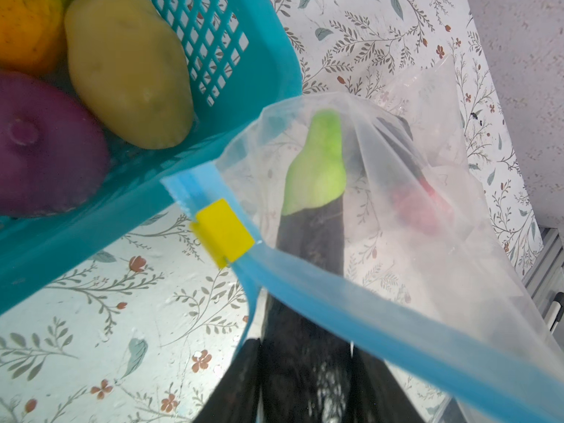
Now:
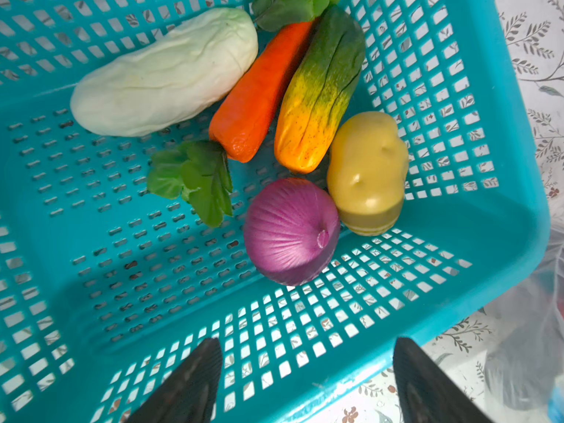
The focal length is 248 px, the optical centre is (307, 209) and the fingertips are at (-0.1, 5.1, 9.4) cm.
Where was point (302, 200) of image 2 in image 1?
out of view
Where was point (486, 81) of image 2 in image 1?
out of view
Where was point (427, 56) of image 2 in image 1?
out of view
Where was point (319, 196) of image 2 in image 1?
[29, 87]
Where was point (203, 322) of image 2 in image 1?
out of view
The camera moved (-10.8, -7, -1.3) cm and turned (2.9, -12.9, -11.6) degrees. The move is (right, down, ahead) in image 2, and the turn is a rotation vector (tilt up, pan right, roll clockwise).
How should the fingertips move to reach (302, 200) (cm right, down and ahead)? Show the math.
Same point in image 1: out of view, so can't triangulate
Depth: about 16.6 cm
Right of the camera = (x - centre x) * depth / focal length = (302 - 307) * 16.6 / 248 = -0.3 cm
Down from the camera = (y - centre y) * depth / focal length = (200 - 209) * 16.6 / 248 = -0.6 cm
From the fingertips = (right, down, depth) - fingertips = (-0.3, -0.6, 16.6) - (-0.1, 5.1, 9.4) = (-0.2, -5.7, 7.2) cm
Would closing now pinch that exact spot? no
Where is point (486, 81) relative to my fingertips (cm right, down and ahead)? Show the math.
Same point in image 1: out of view, so can't triangulate
Depth: about 14.6 cm
Right of the camera: about 10.6 cm
Down from the camera: about -7.1 cm
From the fingertips = (right, down, depth) - fingertips = (10.6, -7.1, 14.6) - (-0.1, 5.1, 9.4) = (10.7, -12.2, 5.2) cm
Would closing now pinch that exact spot? no
